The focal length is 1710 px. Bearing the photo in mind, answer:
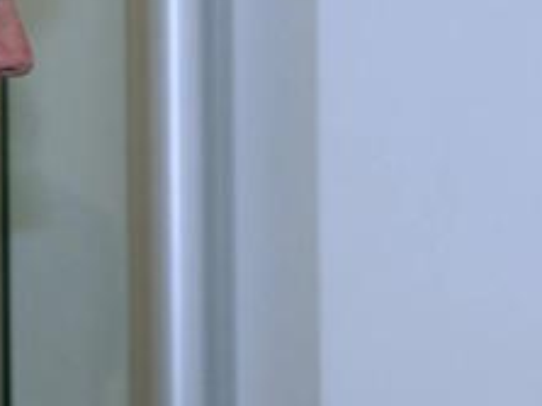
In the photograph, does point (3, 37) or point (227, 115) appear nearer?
point (3, 37)

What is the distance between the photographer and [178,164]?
7.17ft

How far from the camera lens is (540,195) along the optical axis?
7.77 ft

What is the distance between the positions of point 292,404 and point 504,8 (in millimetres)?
607

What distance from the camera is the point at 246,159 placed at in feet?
7.26

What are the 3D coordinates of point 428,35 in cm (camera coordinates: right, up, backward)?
(21, 22, -222)

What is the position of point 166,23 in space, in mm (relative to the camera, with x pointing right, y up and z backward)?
(-132, 228, -2164)

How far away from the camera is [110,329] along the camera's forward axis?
224cm

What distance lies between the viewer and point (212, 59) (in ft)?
7.26

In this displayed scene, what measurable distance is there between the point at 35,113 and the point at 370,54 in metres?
0.46

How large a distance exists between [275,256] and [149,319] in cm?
18

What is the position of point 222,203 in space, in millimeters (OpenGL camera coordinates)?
(-63, 0, -2225)

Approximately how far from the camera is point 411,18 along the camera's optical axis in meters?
2.20

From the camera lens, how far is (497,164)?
2.31m

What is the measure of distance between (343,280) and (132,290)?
0.92 feet

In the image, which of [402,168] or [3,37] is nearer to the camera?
[3,37]

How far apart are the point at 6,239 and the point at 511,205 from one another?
68cm

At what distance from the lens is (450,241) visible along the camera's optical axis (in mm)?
2262

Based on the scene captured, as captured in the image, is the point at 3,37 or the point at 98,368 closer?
the point at 3,37

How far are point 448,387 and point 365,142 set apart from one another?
36 centimetres

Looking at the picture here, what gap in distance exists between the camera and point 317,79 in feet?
6.93
